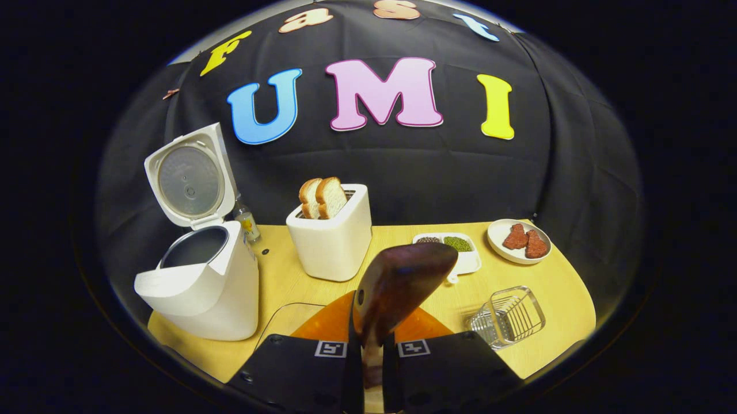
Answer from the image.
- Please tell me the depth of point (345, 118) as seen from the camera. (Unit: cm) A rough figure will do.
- 49cm
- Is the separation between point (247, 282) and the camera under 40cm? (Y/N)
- Y
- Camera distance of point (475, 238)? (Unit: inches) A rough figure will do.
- 17in
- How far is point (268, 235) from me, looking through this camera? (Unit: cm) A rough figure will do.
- 54cm
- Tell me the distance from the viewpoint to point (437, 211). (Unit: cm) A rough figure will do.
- 64cm
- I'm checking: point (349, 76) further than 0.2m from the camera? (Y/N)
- Y
